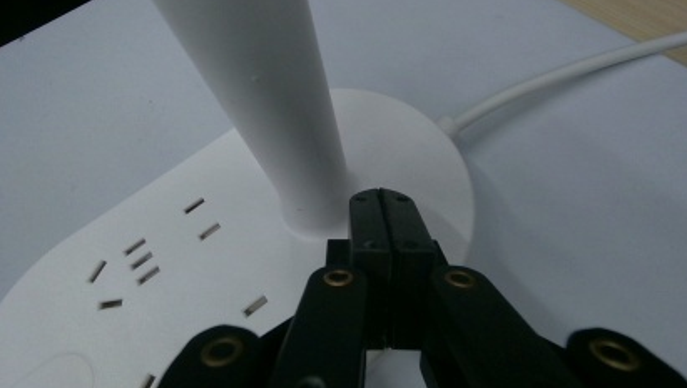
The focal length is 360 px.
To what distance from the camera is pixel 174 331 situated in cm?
11.1

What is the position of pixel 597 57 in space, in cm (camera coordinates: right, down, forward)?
(11.9, -6.4, 16.9)

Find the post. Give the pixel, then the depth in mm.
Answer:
(263, 99), 68 mm

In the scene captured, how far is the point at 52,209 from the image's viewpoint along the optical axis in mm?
178

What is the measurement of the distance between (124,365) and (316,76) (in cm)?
10.4

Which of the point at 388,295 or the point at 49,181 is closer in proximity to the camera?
the point at 388,295

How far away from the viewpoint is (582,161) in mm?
151

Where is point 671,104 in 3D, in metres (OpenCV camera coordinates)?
(0.142, -0.039, 0.158)

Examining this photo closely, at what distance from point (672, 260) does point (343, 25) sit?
187mm

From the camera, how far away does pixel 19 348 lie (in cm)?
11.6

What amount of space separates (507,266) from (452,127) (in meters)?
0.060

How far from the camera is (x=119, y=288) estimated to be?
0.120 m

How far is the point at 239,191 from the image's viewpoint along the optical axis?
131 millimetres

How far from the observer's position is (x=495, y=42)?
7.41 inches

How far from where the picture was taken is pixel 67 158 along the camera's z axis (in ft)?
0.630

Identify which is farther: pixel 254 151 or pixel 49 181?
pixel 49 181

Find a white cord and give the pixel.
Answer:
[564, 71]

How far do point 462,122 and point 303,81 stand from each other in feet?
0.343

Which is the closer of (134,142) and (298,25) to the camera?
(298,25)
